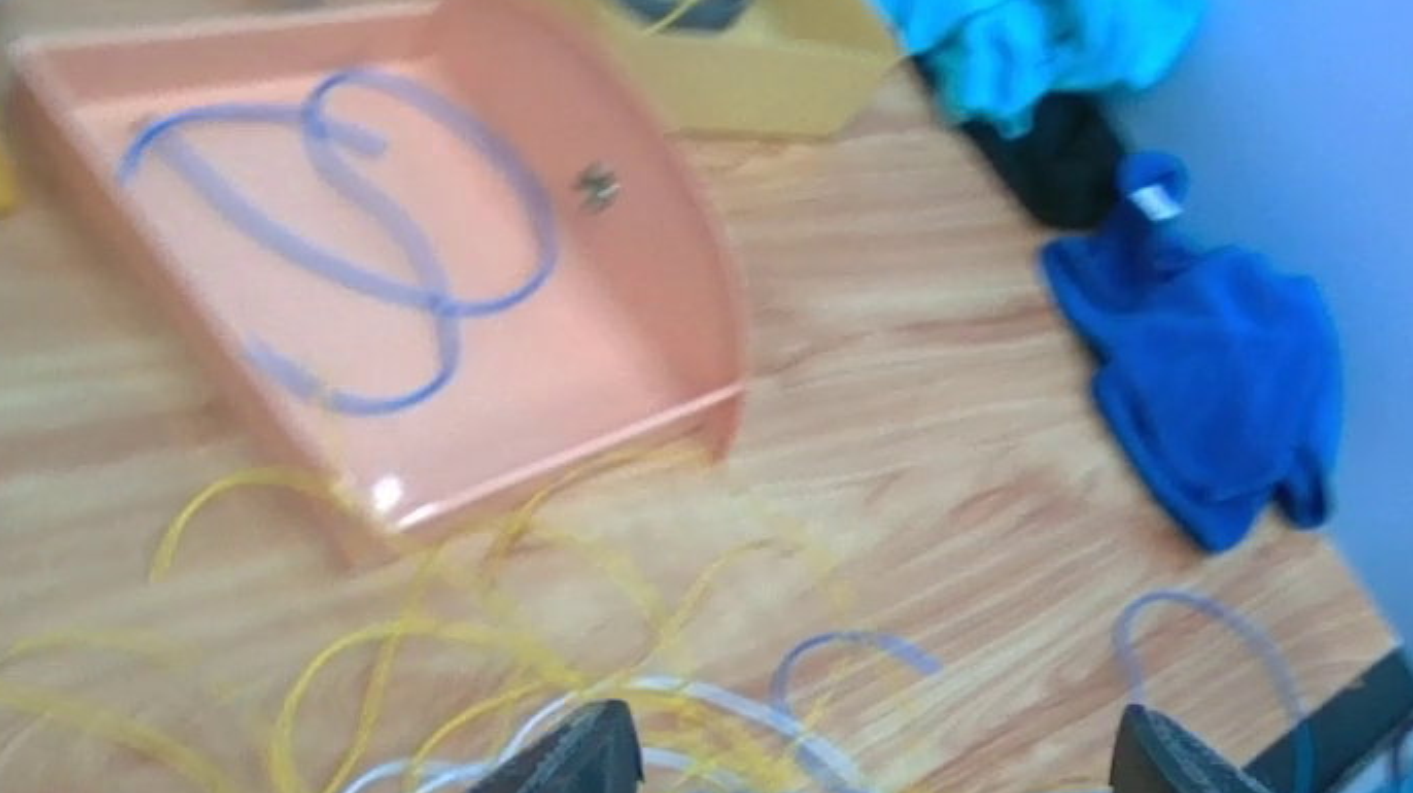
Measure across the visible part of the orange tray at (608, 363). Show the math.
Physical size ≈ 17.9 cm
Opposite edges: (167, 306), (681, 156)
Size in the image = √((681 - 167)² + (306 - 156)²) = 535 px
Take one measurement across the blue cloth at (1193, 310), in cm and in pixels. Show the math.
Physical size ≈ 21.5 cm
Opposite edges: (1130, 155), (1270, 500)
Size in the image = √((1270 - 1130)² + (500 - 155)²) = 372 px
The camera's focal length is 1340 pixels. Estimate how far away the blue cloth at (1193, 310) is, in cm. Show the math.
Depth = focal length × physical size / size in the image = 1340 × 21.5 / 372 = 77.4 cm
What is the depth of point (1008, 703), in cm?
55.0
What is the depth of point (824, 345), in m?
0.596
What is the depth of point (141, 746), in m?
0.342
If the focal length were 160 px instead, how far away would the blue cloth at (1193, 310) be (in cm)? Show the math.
Depth = focal length × physical size / size in the image = 160 × 21.5 / 372 = 9.2 cm
